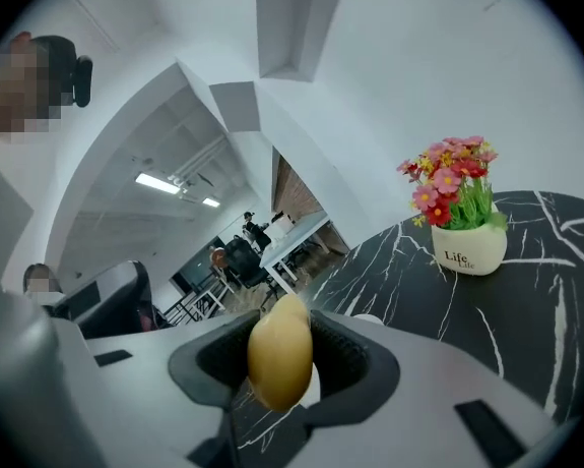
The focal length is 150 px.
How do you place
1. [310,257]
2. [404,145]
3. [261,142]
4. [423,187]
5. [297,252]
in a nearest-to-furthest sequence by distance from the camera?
[423,187] < [404,145] < [261,142] < [310,257] < [297,252]

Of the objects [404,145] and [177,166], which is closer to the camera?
[404,145]

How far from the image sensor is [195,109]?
1.622 meters

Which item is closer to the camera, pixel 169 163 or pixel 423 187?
pixel 423 187

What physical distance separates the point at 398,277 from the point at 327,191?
0.525 meters

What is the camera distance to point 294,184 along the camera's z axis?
176.7 centimetres

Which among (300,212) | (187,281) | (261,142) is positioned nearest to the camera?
(261,142)

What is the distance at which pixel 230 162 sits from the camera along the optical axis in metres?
3.529

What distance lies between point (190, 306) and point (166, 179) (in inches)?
127.13

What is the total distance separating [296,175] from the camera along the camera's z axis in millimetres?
1508

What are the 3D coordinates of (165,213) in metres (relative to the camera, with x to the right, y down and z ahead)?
(-3.554, -0.595, 3.554)

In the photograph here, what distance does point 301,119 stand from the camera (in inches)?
19.29

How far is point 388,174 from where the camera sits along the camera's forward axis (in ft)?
1.677

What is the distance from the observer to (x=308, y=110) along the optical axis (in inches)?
19.25

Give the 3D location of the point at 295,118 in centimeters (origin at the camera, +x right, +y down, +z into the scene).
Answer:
(1.3, -42.4, 48.9)

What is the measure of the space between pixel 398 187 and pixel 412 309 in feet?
1.586

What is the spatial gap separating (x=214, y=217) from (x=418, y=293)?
16.017 feet

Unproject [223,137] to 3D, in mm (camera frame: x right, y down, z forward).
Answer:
(-1191, -1698, 2321)

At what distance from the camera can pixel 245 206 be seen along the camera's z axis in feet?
14.882

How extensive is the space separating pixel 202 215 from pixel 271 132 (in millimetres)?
4358

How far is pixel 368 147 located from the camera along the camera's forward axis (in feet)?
1.635

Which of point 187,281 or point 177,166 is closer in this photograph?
point 177,166

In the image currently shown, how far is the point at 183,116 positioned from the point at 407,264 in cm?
280.5
